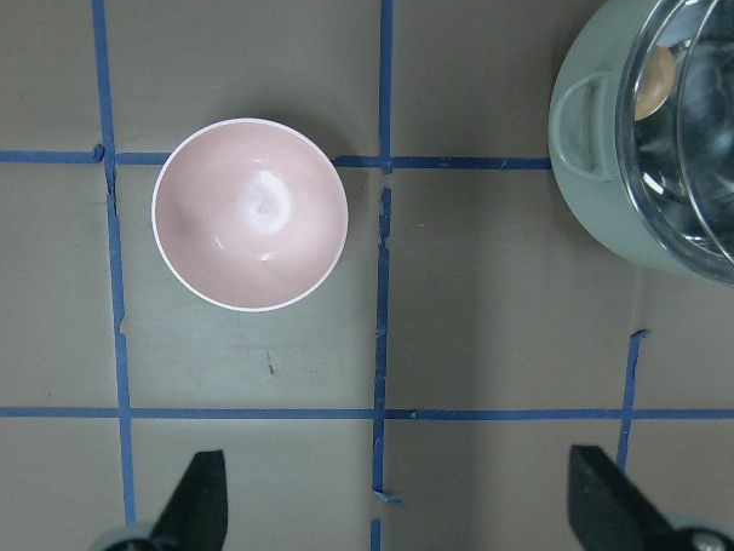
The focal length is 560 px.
[request] Across and up/down, how far is the lid seen at (705, 84) from where the TCP is pointing (metres)? Tell me briefly.
[reply] 0.260 meters right and 0.165 meters up should do it.
[request] need the TCP aimed at the pink bowl seen at (251, 217), camera frame up or down? Tell me briefly.
[reply] It has to go up to point at the pink bowl seen at (251, 217).
[request] how much do we shift the wrist sideways to center the fingers on the pink bowl seen at (251, 217)
In metres, please. Tell me briefly.
[reply] 0.098 meters left to line up with the pink bowl seen at (251, 217).
[request] How far in front of the end effector tip, along its axis, is the pink bowl seen at (251, 217) (metres)? Tell me briefly.
[reply] Approx. 0.332 meters.
[request] Advance the TCP 0.1 meters along its approach direction: would it remain short of the lid seen at (705, 84)? (yes/no)
[reply] Yes
